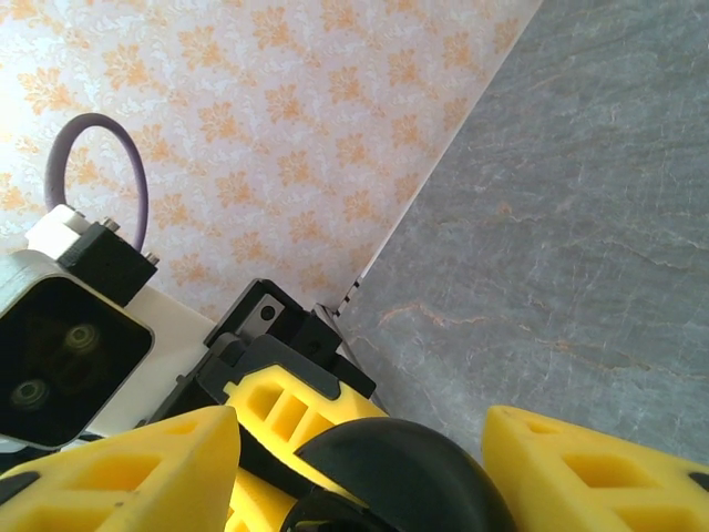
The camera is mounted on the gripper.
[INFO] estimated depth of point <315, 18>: 0.585 metres
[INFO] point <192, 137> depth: 0.590 metres
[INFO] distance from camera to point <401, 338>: 0.550 metres
